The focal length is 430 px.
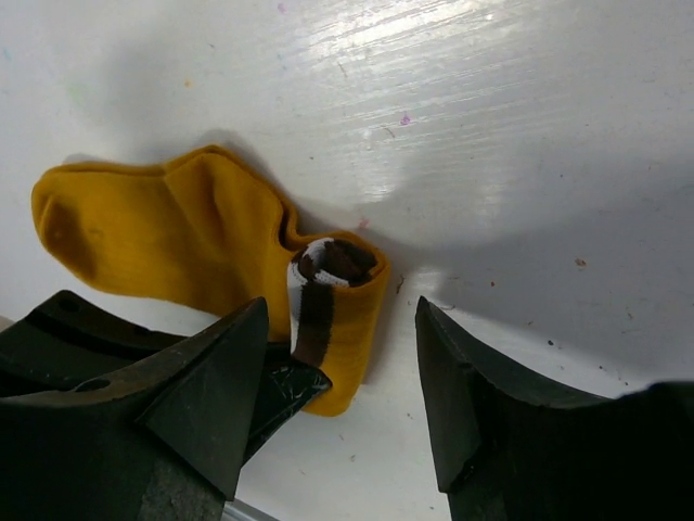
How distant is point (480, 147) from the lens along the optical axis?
0.405 feet

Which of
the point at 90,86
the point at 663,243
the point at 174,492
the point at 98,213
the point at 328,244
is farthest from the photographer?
the point at 98,213

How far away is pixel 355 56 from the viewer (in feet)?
0.429

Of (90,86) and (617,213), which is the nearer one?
(617,213)

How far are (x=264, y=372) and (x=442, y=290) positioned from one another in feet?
0.254

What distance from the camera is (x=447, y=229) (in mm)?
141

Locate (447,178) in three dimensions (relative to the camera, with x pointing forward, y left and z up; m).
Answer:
(0.133, -0.029, 0.025)

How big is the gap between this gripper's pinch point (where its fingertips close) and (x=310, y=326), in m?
0.015

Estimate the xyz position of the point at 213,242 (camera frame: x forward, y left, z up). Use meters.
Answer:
(0.200, 0.067, 0.007)

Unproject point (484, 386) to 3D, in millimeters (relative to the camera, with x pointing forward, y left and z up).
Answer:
(76, -23, -23)

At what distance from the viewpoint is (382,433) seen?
211 millimetres

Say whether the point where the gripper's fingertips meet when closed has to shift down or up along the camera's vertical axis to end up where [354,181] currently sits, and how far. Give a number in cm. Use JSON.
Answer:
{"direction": "up", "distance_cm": 4.6}

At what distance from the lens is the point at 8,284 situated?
425 mm

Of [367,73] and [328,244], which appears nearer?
[367,73]

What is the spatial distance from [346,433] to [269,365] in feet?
0.266

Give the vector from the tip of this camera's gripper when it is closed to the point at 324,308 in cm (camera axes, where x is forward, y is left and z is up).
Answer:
(0.1, 0.6, 0.1)

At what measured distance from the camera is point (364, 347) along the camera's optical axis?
0.164 m

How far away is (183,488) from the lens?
3.15 inches

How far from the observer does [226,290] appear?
0.217m

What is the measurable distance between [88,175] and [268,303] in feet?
0.407

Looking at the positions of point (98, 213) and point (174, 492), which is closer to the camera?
point (174, 492)

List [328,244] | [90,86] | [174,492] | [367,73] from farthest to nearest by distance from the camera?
[90,86], [328,244], [367,73], [174,492]

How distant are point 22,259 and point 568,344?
43.0 centimetres

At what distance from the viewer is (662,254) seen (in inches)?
4.38

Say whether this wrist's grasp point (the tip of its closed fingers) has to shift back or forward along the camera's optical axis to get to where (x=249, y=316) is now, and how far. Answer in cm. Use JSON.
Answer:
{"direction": "back", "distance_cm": 2.4}

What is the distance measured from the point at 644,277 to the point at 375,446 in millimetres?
154

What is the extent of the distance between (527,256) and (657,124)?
4.8cm
